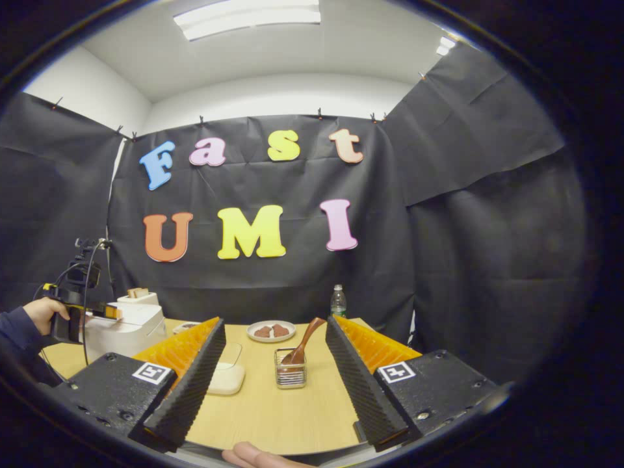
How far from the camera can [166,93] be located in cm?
139.4

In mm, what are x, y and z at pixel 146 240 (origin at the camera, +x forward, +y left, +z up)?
(888, 902, -35)

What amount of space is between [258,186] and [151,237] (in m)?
0.692

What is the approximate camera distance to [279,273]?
39.66 inches

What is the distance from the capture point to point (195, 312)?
88.8 centimetres

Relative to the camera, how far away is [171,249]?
0.923 m

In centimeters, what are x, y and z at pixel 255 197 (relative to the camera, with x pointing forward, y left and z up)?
(106.8, 29.4, 22.0)

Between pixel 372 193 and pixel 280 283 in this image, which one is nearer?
pixel 280 283

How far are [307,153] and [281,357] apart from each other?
113.9 centimetres

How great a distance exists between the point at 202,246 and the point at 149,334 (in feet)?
2.261

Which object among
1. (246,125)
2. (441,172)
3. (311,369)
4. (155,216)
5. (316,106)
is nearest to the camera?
(311,369)

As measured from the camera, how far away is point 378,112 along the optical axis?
1.244 m

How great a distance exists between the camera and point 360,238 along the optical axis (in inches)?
43.22

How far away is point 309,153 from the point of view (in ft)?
3.789

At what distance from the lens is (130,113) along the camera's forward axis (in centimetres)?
112.9

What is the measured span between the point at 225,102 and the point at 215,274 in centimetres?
178.6

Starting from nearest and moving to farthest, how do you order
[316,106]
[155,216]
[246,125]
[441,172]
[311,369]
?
[311,369], [441,172], [155,216], [246,125], [316,106]

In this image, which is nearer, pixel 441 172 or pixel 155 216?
pixel 441 172

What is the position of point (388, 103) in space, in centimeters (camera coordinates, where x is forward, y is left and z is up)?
(153.3, -81.2, 139.3)

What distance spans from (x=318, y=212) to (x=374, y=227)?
32.4 cm

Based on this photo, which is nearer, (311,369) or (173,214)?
(311,369)

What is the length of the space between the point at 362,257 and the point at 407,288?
0.355m

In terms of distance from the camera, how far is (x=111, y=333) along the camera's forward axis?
0.765ft
